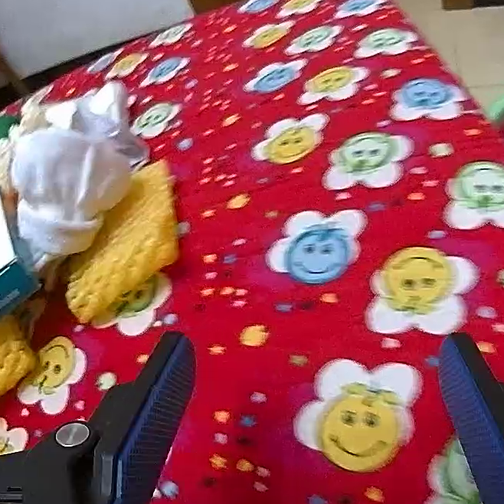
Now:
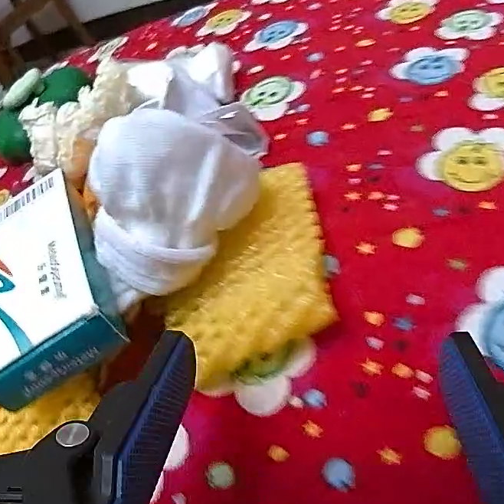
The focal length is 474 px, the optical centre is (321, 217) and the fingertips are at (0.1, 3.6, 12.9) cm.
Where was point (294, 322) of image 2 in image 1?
[146, 260]
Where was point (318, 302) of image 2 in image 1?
[161, 244]
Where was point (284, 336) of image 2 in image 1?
[142, 273]
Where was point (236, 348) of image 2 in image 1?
[110, 285]
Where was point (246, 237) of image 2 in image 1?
[123, 215]
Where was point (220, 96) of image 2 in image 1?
[116, 123]
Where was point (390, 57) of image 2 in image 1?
[247, 75]
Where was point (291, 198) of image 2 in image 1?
[155, 184]
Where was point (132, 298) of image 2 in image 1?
[45, 260]
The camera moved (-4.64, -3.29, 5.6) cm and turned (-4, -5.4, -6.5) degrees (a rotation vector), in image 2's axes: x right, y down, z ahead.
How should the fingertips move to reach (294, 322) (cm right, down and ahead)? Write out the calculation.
Match in image 1: (146, 260)
Lens distortion: small
Without the rotation = (146, 260) rotated by (4, 5.4, 6.5) degrees = (194, 209)
Shift in y = 209 - 322 = -113 px
Pixels from centre = 209 - 217 = -8 px
Depth = (focal length × move down - pixels from centre × move ahead) / shift = (474 × (-3.29) - (-8) × 5.6) / (-113) = (-1559.46 - (-44.8)) / (-113) = -1514.66 / (-113) = 13.4 cm
Right of the camera = (x - centre x) × depth / focal length = (294 - 321) × 13.4 / 474 = -0.8 cm
Down from the camera = (y - centre y) × depth / focal length = (322 - 217) × 13.4 / 474 = 3.0 cm
Offset = (right, down, depth) - fingertips = (-0.8, 3.0, 13.4) - (0.1, 3.6, 12.9) = (-0.9, -0.6, 0.5) cm
Would closing now pinch that exact spot? maybe
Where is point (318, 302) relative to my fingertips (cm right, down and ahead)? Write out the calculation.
Match in image 1: (161, 244)
Lens distortion: small
Without the rotation = (161, 244) rotated by (4, 5.4, 6.5) degrees = (209, 195)
Shift in x = 209 - 318 = -109 px
Pixels from centre = 209 - 321 = -112 px
Depth = (focal length × move right - pixels from centre × move ahead) / shift = (474 × (-4.64) - (-112) × 5.6) / (-109) = (-2199.36 - (-627.2)) / (-109) = -1572.16 / (-109) = 14.4 cm
Right of the camera = (x - centre x) × depth / focal length = (318 - 321) × 14.4 / 474 = -0.1 cm
Down from the camera = (y - centre y) × depth / focal length = (302 - 217) × 14.4 / 474 = 2.6 cm
Offset = (right, down, depth) - fingertips = (-0.1, 2.6, 14.4) - (0.1, 3.6, 12.9) = (-0.2, -1.0, 1.5) cm
Would closing now pinch that exact spot? no
